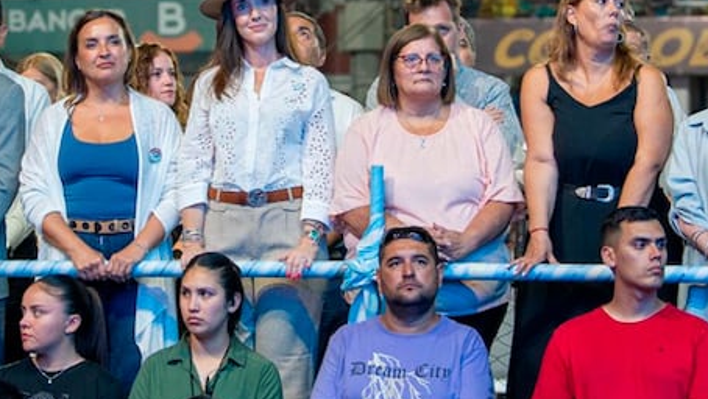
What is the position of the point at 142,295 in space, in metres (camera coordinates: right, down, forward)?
(-0.81, 0.37, 6.11)

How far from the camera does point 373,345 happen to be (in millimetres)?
5791

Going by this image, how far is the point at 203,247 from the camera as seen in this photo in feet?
20.2

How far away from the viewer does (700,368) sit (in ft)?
18.3

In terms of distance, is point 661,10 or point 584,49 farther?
point 661,10

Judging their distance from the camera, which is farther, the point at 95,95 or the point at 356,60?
the point at 356,60

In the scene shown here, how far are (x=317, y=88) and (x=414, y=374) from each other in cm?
125

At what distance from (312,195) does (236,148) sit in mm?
371

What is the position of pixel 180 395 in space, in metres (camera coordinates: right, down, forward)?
(-0.63, 0.71, 5.81)

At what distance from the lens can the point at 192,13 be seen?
76.3 feet

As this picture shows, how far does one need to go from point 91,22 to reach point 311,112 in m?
0.96

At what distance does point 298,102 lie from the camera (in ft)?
20.5

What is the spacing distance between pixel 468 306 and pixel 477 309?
0.13 ft

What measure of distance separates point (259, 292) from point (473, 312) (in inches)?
32.3

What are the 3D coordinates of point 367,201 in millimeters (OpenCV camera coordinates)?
(51, 9, 6129)

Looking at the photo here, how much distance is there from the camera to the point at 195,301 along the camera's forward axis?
5746 millimetres

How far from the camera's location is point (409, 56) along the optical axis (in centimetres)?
614

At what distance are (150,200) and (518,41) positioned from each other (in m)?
15.2

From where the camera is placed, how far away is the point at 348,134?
245 inches

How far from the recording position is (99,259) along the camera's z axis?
5.89 m

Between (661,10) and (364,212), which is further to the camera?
(661,10)
